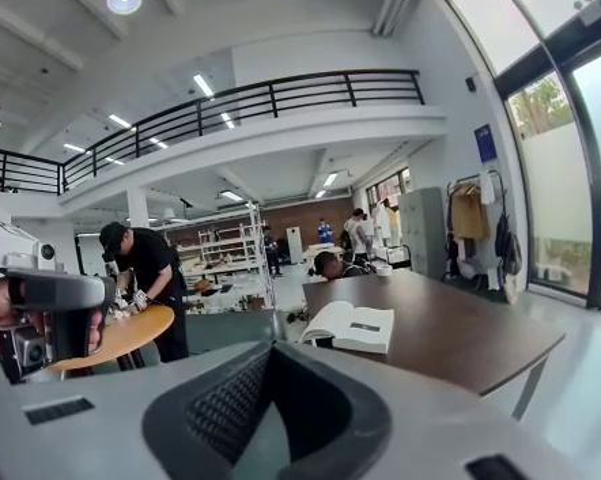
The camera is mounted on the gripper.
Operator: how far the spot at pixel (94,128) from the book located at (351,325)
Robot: Just about 8.94 m.
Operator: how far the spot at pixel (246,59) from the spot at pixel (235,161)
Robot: Just about 2.20 m.
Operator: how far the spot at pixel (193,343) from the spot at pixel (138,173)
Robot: Just about 3.00 m.
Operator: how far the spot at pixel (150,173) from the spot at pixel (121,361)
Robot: Just about 3.14 m.
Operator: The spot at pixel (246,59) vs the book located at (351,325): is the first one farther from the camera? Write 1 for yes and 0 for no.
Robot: 1
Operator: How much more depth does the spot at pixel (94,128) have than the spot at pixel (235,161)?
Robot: The spot at pixel (94,128) is farther by 1.43 m.
